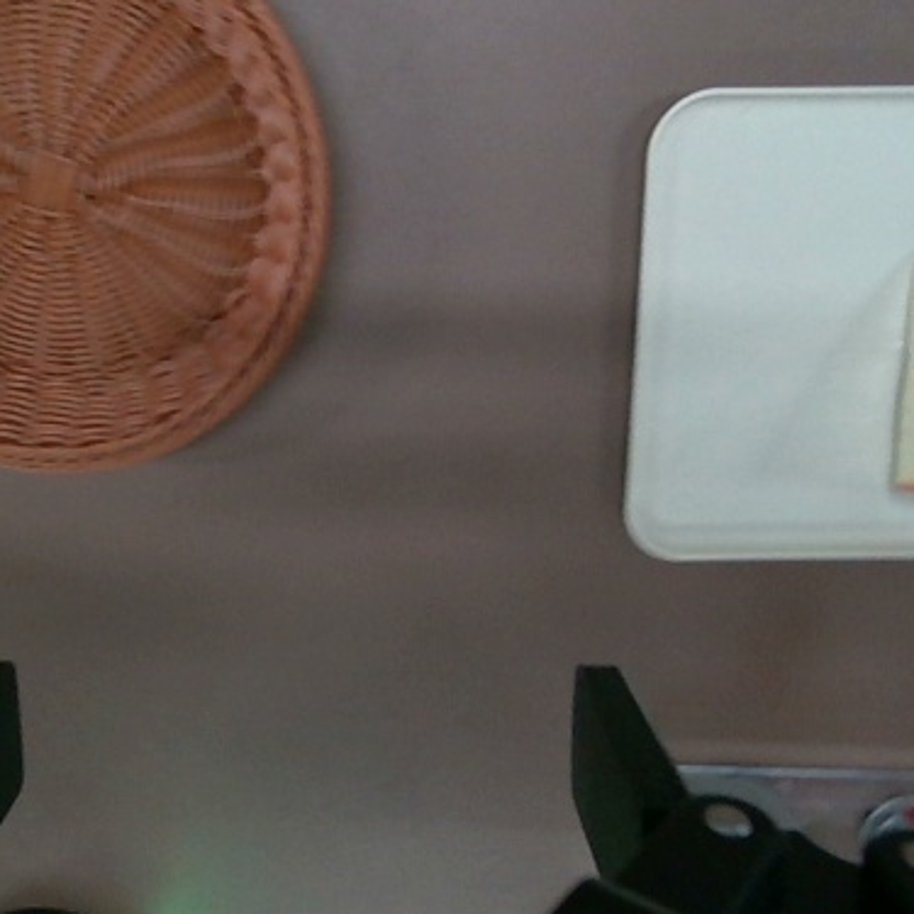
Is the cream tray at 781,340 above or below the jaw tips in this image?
Above.
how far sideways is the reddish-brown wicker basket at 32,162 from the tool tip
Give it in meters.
Left: 0.166 m.
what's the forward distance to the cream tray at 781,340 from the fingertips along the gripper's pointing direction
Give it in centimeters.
36.8 cm.
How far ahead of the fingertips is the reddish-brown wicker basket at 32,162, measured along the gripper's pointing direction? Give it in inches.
14.0 in.
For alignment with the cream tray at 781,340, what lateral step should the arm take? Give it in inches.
Right: 9.5 in.
